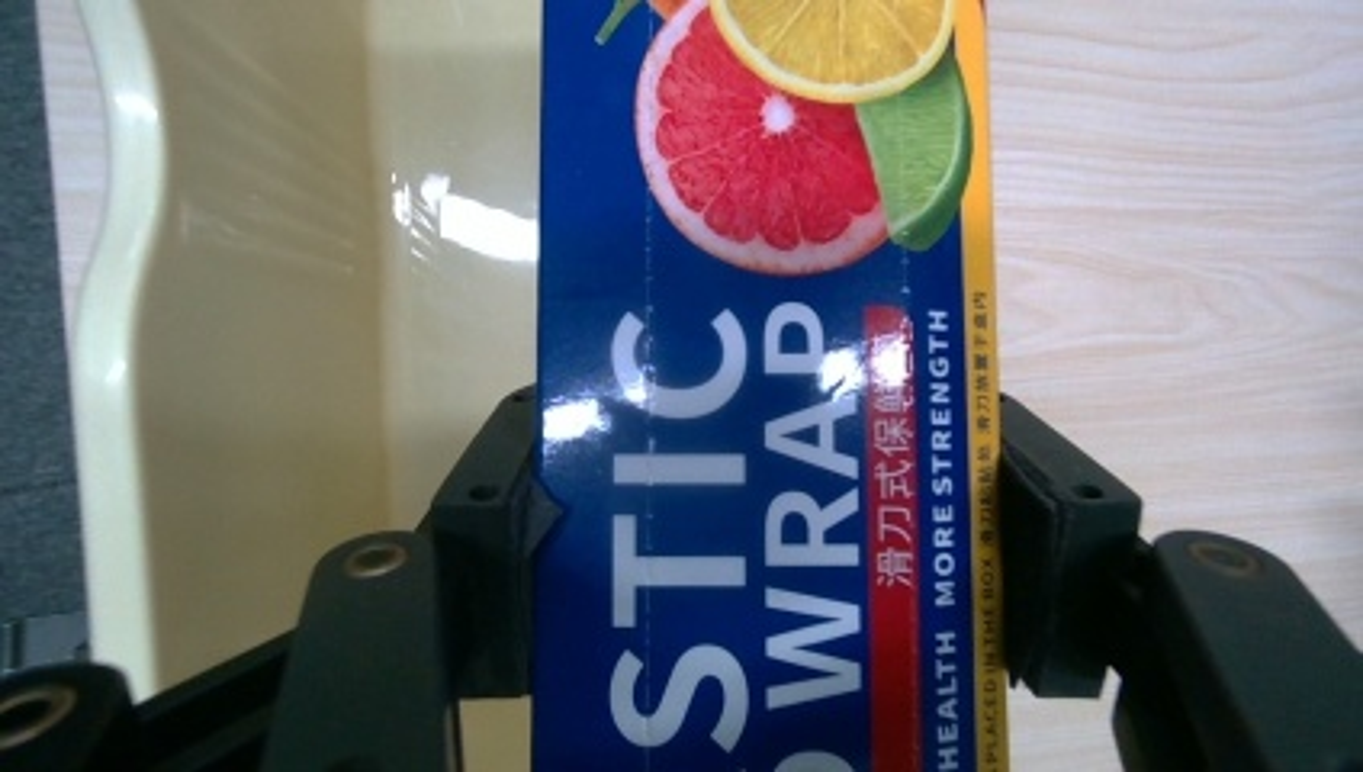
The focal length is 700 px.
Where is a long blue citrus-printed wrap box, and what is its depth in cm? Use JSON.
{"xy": [769, 593], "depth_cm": 7.7}
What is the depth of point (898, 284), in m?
0.081
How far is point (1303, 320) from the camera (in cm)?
35.8
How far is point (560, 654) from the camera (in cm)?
7.6
